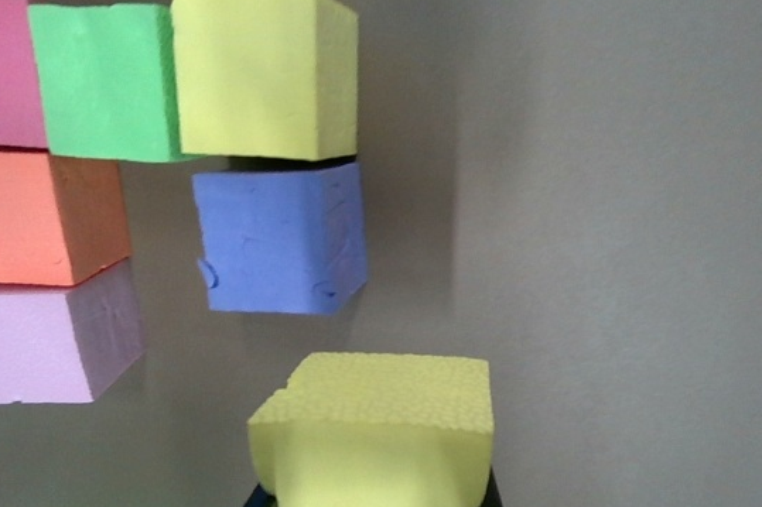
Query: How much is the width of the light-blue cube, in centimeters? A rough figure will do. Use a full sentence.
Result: Measured across, the light-blue cube comes to 8cm.
